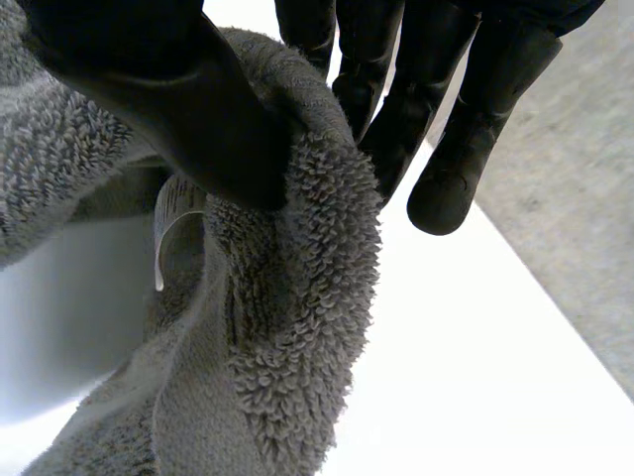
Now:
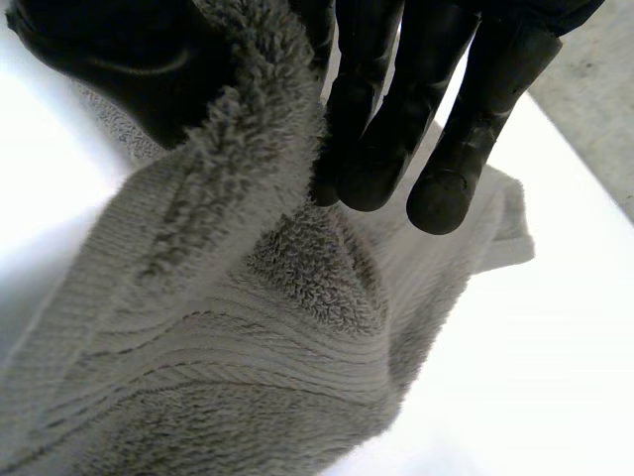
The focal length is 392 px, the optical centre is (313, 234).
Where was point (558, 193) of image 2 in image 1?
[502, 321]
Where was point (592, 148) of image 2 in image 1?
[544, 270]
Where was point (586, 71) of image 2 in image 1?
[533, 207]
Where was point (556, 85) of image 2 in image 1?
[510, 215]
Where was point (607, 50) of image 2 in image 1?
[547, 192]
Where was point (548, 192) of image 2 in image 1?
[491, 321]
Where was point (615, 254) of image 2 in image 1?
[555, 377]
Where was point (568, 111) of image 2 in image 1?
[522, 237]
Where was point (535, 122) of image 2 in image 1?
[490, 248]
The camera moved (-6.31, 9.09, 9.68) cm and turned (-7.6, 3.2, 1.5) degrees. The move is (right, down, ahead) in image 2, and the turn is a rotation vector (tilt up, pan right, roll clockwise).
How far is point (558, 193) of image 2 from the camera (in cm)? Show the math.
In image 1: (502, 321)
Lens distortion: small
With the camera's turn undone = (502, 321) rotated by (7.6, -3.2, -1.5) degrees = (474, 262)
Shift in x = 474 − 558 = -84 px
Pixels from centre = 474 − 313 = 161 px
Depth = (focal length × move right − pixels from centre × move ahead) ÷ shift = (392 × (-6.31) − 161 × 9.68) ÷ (-84) = (-2473.52 − 1558.48) ÷ (-84) = -4032 ÷ (-84) = 48.0 cm
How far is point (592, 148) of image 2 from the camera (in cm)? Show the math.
In image 1: (544, 270)
Lens distortion: small
With the camera's turn undone = (544, 270) rotated by (7.6, -3.2, -1.5) degrees = (515, 212)
Shift in x = 515 − 592 = -77 px
Pixels from centre = 515 − 313 = 202 px
Depth = (focal length × move right − pixels from centre × move ahead) ÷ shift = (392 × (-6.31) − 202 × 9.68) ÷ (-77) = (-2473.52 − 1955.36) ÷ (-77) = -4428.88 ÷ (-77) = 57.5 cm
